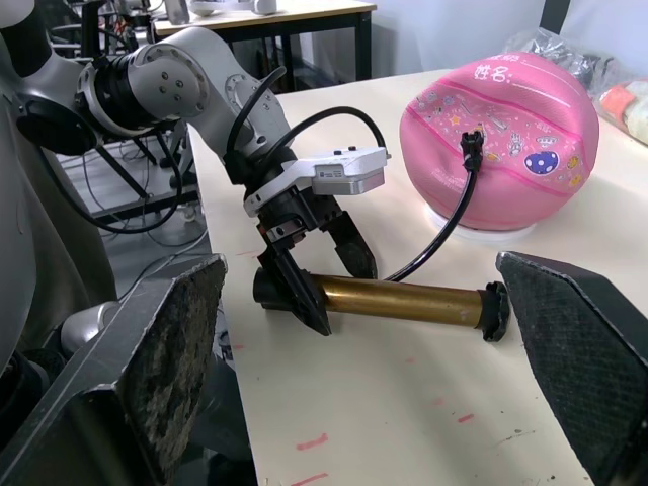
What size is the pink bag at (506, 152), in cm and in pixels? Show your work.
True span ~ 15.4 cm
Edge pixels: (464, 67), (540, 219)
Span in pixels = sqrt((540 - 464)**2 + (219 - 67)**2) = 170 px
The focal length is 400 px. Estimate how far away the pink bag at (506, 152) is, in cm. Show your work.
Distance from the camera = focal length * true span / span in pixels = 400 * 15.4 / 170 = 36.2 cm
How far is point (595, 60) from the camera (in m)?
0.669
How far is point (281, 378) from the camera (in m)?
0.286
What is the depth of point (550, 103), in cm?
32.3
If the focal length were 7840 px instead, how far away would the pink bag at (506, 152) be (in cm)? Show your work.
Distance from the camera = focal length * true span / span in pixels = 7840 * 15.4 / 170 = 710.2 cm
